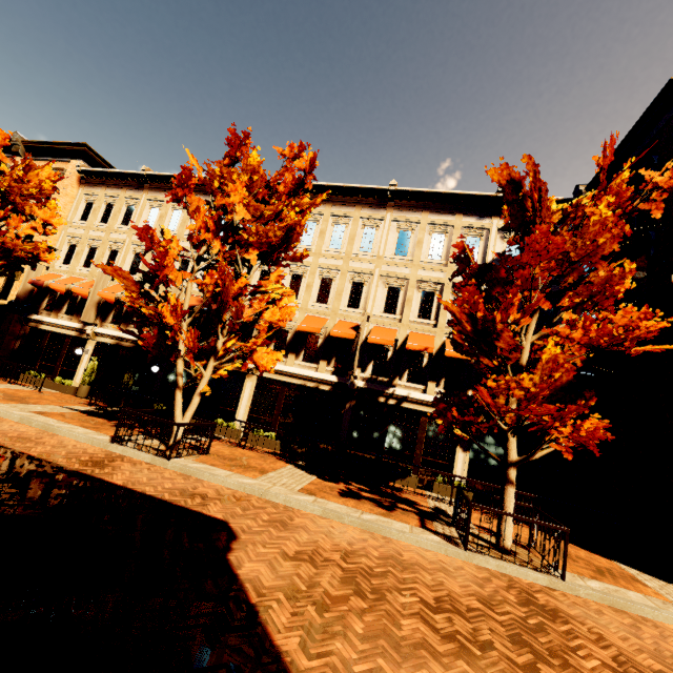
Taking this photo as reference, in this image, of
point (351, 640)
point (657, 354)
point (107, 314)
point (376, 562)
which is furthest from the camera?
point (107, 314)

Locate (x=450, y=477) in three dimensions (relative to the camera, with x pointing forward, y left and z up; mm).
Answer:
(13836, -4691, -5815)

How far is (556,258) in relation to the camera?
8.38 m

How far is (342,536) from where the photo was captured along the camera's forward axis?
715 centimetres

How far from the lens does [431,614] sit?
497 cm

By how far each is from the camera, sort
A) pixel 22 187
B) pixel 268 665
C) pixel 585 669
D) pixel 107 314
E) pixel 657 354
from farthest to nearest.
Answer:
pixel 107 314 > pixel 22 187 > pixel 657 354 > pixel 585 669 > pixel 268 665

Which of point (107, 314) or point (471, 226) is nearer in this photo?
point (471, 226)

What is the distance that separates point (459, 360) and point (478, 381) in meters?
1.20

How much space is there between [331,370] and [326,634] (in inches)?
470

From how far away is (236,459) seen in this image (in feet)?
38.0

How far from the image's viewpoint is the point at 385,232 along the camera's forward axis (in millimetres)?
16781

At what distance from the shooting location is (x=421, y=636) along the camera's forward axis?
4406 millimetres

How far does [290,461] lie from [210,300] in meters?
6.75

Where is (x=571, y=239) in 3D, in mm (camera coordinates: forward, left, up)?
(8094, -5653, 2340)

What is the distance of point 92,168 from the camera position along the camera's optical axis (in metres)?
21.1

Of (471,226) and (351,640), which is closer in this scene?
(351,640)

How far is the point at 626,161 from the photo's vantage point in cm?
1374

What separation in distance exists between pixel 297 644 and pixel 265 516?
3713mm

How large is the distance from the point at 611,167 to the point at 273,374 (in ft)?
57.1

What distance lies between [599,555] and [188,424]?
41.0ft

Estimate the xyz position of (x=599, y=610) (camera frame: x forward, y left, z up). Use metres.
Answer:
(6.39, -5.00, -5.20)

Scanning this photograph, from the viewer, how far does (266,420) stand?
15930mm

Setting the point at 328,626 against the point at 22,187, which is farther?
the point at 22,187
